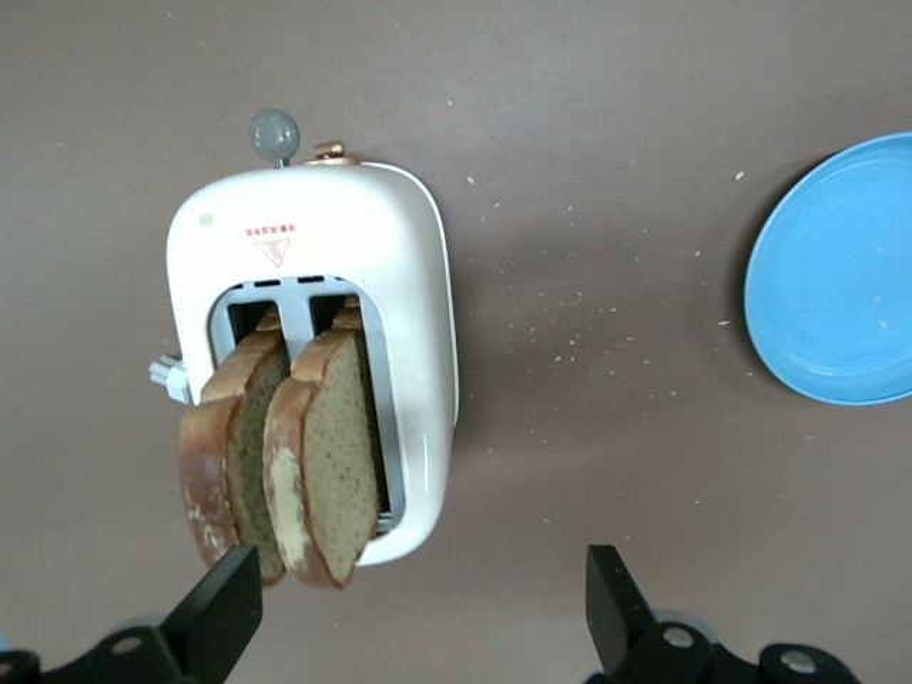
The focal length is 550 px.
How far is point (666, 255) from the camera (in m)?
0.418
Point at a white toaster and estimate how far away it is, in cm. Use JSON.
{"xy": [413, 285], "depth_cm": 27.3}
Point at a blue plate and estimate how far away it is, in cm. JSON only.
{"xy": [841, 271], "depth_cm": 41.4}
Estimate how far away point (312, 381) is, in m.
0.240
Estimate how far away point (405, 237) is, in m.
0.269
